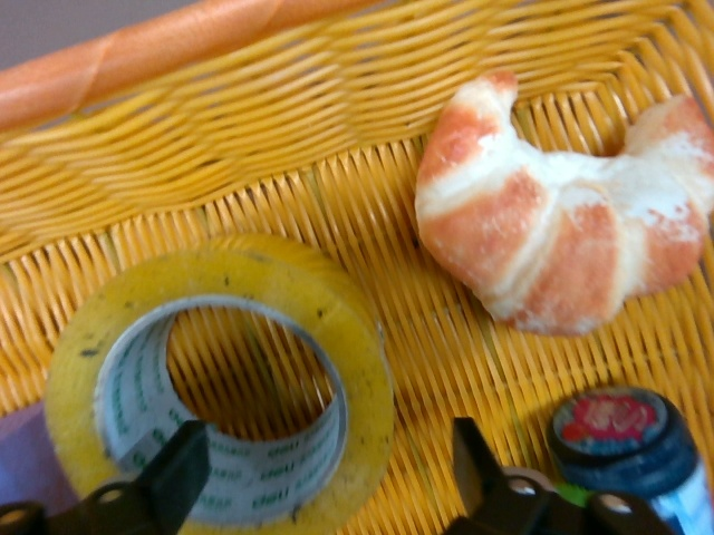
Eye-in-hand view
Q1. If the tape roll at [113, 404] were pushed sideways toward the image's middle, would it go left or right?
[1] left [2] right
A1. 2

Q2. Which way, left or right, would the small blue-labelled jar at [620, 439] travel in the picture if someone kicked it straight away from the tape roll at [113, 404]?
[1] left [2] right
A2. 2

